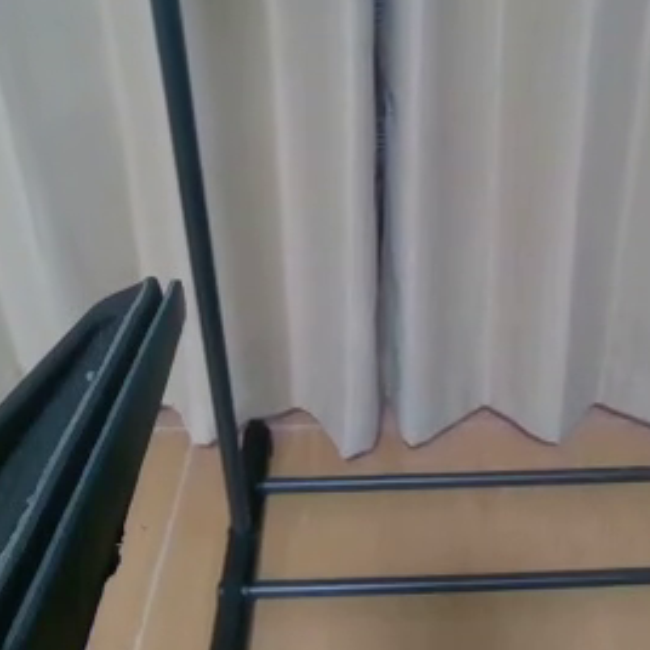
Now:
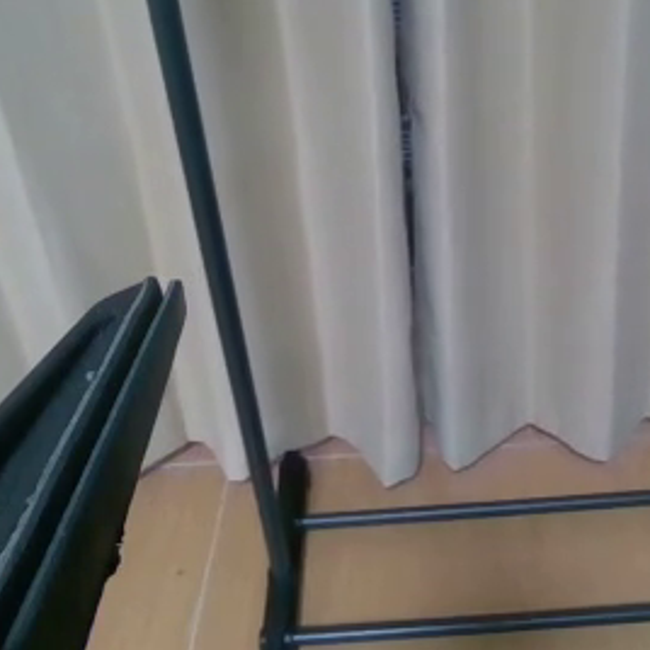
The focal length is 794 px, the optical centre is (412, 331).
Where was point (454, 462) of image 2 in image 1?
[411, 438]
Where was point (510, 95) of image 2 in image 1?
[480, 88]
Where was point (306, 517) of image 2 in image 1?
[267, 481]
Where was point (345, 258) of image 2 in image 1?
[318, 233]
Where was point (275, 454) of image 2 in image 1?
[241, 423]
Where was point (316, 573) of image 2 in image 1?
[274, 533]
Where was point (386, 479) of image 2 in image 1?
[345, 450]
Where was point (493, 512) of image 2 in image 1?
[447, 485]
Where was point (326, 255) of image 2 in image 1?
[300, 231]
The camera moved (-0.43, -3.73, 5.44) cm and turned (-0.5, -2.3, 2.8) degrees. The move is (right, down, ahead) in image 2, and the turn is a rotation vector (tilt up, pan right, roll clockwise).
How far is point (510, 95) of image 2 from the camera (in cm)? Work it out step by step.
In image 1: (480, 88)
Lens distortion: small
Without the rotation = (480, 88) rotated by (0.5, 2.3, -2.8) degrees = (500, 76)
Parallax in y = 76 - 95 = -19 px
Pixels from centre = 76 - 331 = -255 px
Depth = (focal length * move down - pixels from centre * move ahead) / parallax = (794 * (-3.73) - (-255) * 5.44) / (-19) = (-2961.62 - (-1387.2)) / (-19) = -1574.42 / (-19) = 82.9 cm
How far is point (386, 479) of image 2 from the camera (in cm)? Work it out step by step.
In image 1: (345, 450)
Lens distortion: small
Without the rotation = (345, 450) rotated by (0.5, 2.3, -2.8) degrees = (383, 445)
Parallax in y = 445 - 479 = -34 px
Pixels from centre = 445 - 331 = 114 px
Depth = (focal length * move down - pixels from centre * move ahead) / parallax = (794 * (-3.73) - 114 * 5.44) / (-34) = (-2961.62 - 620.16) / (-34) = -3581.78 / (-34) = 105.3 cm
